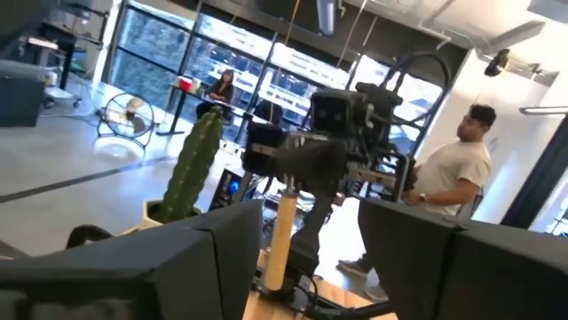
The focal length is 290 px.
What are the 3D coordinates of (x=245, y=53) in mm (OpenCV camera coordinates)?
(-628, -1691, 4459)

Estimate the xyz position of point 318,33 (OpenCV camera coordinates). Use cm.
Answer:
(49.4, -197.3, 437.5)

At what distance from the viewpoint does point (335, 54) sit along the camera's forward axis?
4376 mm

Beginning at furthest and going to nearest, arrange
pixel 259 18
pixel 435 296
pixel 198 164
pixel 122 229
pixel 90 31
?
pixel 259 18, pixel 90 31, pixel 122 229, pixel 198 164, pixel 435 296

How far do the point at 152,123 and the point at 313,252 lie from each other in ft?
11.701

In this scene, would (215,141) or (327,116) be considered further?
(215,141)

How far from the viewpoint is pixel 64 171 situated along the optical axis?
7.942 feet

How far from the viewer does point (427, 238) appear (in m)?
0.066

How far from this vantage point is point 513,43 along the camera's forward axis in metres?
3.394

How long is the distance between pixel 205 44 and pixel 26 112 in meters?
2.524

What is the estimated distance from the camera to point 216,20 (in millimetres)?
4430

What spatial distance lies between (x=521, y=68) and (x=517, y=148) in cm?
105.5

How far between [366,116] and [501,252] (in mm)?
277

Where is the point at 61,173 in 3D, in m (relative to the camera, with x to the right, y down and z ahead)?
(-1.870, 0.092, 2.373)

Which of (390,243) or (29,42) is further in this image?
(29,42)

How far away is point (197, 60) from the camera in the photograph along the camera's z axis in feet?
14.871

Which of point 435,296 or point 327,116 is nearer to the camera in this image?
point 435,296

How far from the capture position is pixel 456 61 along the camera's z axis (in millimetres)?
4180

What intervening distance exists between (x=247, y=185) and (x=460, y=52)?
12.917 ft

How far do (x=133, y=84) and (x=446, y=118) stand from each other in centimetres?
488.7

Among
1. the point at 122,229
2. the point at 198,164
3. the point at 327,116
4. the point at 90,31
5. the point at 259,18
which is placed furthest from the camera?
the point at 259,18

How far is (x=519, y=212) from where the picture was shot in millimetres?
561

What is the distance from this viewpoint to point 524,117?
3.733m
